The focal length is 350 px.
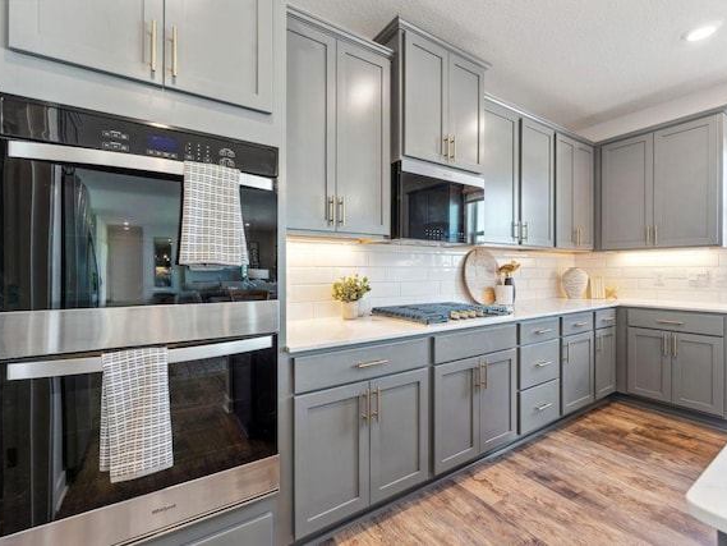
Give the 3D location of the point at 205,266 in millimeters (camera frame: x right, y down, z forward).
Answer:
(-538, -21, 1160)

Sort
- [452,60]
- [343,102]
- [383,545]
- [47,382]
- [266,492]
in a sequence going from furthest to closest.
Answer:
[452,60] → [343,102] → [383,545] → [266,492] → [47,382]

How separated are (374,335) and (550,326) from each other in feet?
5.15

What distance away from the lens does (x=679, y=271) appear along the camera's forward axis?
3273mm

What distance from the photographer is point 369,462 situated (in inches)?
63.7

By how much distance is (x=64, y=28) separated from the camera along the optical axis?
0.96 meters

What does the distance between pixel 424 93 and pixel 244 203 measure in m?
1.40

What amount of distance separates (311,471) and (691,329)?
10.1 ft

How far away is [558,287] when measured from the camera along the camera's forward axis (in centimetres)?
378

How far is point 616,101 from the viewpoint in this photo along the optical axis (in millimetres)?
3192

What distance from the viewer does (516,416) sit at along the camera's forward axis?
2.30 meters

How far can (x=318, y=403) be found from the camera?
4.78ft

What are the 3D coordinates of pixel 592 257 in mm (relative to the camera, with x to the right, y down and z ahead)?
(2435, -163, 3826)

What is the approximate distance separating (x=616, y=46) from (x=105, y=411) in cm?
336

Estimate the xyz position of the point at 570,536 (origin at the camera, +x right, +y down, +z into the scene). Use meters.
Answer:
(0.94, 1.20, 1.62)

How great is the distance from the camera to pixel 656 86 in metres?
2.95

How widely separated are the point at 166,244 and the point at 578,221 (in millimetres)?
3536

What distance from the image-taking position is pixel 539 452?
2.36 metres

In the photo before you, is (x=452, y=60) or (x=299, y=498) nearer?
(x=299, y=498)

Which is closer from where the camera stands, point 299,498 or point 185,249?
point 185,249

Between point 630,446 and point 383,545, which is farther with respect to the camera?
point 630,446

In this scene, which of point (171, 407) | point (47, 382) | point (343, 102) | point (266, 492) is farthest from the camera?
point (343, 102)

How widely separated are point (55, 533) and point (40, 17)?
1.43 metres
